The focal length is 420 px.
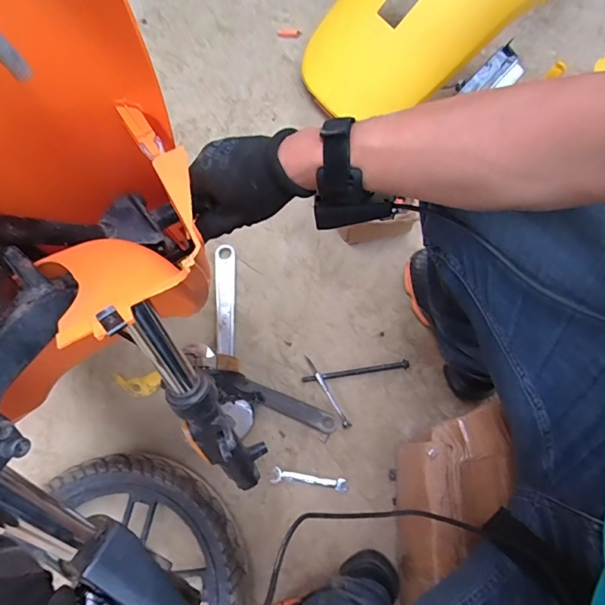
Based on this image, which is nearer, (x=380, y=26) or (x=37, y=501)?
(x=37, y=501)

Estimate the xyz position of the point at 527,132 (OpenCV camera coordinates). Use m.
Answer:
(0.147, -0.111, 0.276)

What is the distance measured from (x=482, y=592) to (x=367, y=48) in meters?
1.110

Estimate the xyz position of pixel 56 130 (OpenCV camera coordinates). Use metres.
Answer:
(-0.166, -0.116, 0.285)

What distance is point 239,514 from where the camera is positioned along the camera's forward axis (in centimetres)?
68.9

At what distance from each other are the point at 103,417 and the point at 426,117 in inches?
27.64

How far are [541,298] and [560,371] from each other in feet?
0.246

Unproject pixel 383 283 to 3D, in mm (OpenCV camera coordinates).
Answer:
(152, -35, 792)

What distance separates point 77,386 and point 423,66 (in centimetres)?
104.2

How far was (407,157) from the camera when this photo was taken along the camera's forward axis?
1.001ft

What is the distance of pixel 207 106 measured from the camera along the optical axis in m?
0.900

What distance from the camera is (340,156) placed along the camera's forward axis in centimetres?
31.5

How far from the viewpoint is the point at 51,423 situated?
73.3 centimetres

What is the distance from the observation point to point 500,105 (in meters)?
0.282

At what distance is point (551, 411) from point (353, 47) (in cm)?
98.4

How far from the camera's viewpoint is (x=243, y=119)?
88.8cm

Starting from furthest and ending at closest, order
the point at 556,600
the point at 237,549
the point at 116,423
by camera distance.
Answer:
the point at 116,423 > the point at 237,549 > the point at 556,600

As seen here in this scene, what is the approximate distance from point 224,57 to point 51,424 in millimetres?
816

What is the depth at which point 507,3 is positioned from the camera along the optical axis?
82.5 centimetres

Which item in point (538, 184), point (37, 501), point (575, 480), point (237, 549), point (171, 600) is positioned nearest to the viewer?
point (171, 600)

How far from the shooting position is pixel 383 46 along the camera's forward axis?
100.7cm

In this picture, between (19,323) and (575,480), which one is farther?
(575,480)
